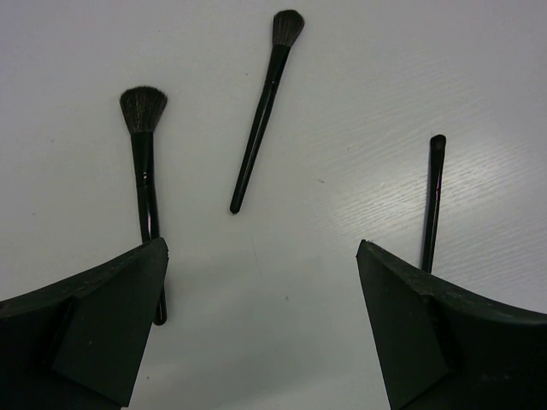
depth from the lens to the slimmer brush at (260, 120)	10.4 inches
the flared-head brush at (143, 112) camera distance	10.5 inches
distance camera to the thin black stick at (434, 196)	9.8 inches
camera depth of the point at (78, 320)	3.3 inches
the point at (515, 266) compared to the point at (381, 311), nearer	The point at (381, 311)
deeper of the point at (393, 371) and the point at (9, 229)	The point at (9, 229)
